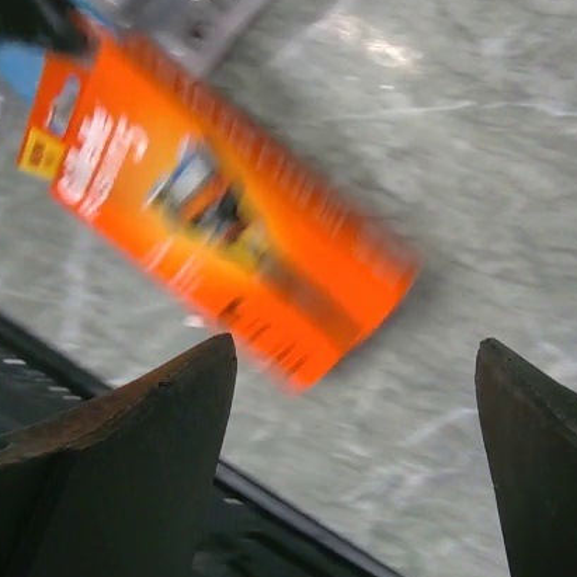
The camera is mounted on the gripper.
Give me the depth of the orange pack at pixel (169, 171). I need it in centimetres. 26.7 centimetres
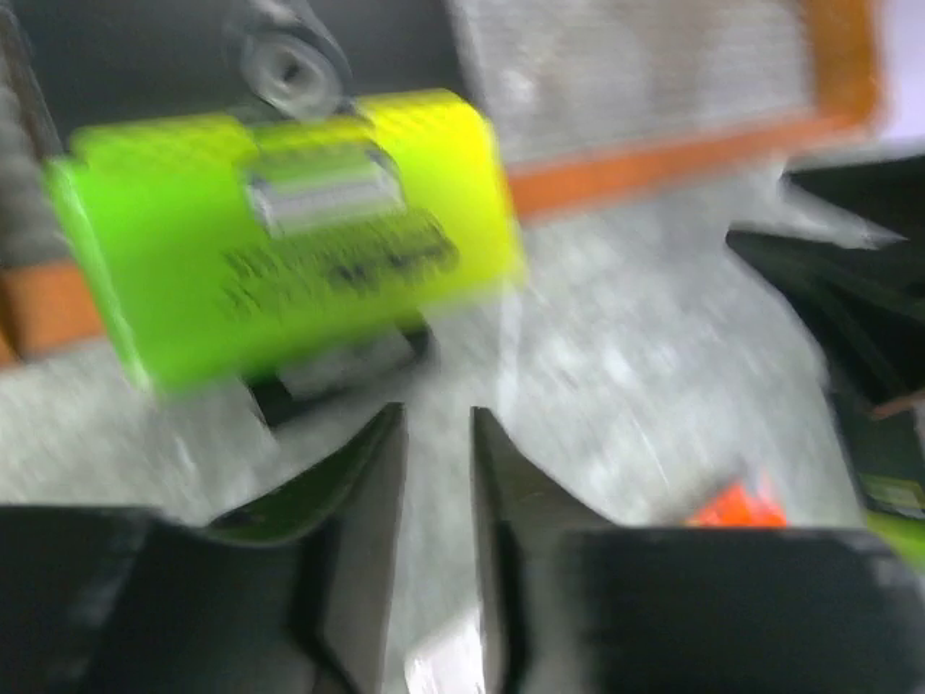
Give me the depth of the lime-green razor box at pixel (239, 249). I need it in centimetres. 11.5 centimetres
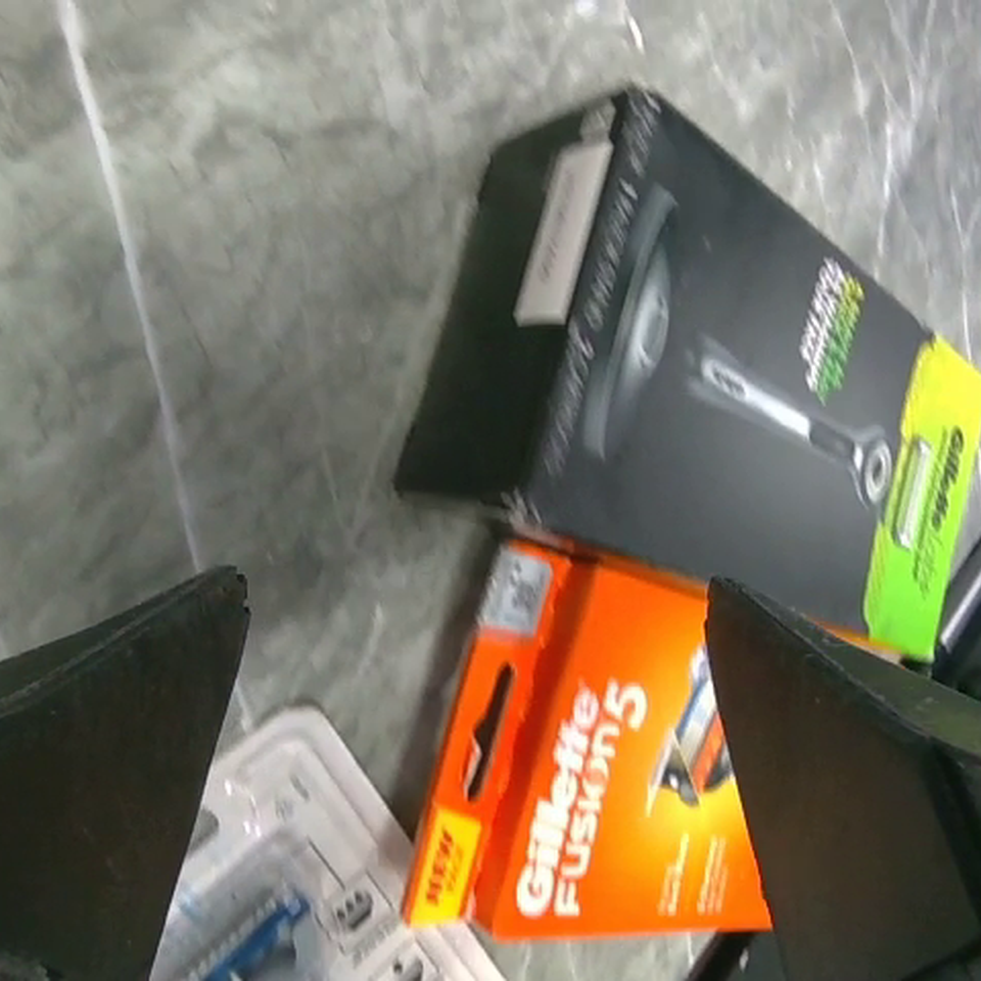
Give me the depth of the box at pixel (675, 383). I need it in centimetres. 17.9 centimetres
